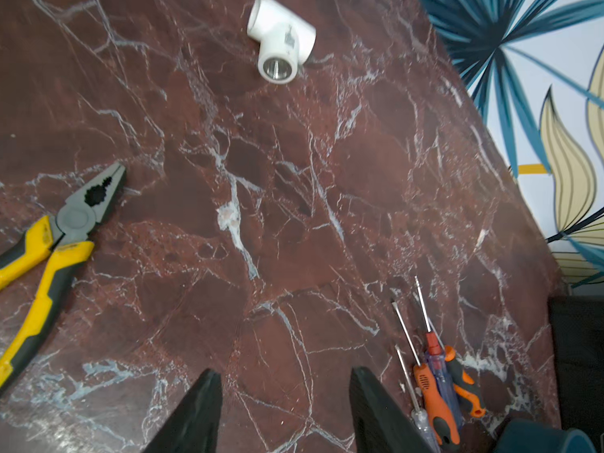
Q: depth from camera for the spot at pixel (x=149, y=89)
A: The depth of the spot at pixel (x=149, y=89) is 0.214 metres.
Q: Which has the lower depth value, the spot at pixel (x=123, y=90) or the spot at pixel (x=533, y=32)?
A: When the spot at pixel (x=123, y=90) and the spot at pixel (x=533, y=32) are compared by distance to the camera, the closer is the spot at pixel (x=123, y=90).
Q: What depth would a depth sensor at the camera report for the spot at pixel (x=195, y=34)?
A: The spot at pixel (x=195, y=34) sits 0.241 metres from the camera.
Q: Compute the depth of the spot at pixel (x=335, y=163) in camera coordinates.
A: The spot at pixel (x=335, y=163) has a depth from the camera of 0.300 metres.
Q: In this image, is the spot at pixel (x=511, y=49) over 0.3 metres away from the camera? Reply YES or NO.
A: YES
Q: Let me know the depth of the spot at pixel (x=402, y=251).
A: From the viewpoint of this photo, the spot at pixel (x=402, y=251) is 0.331 metres away.
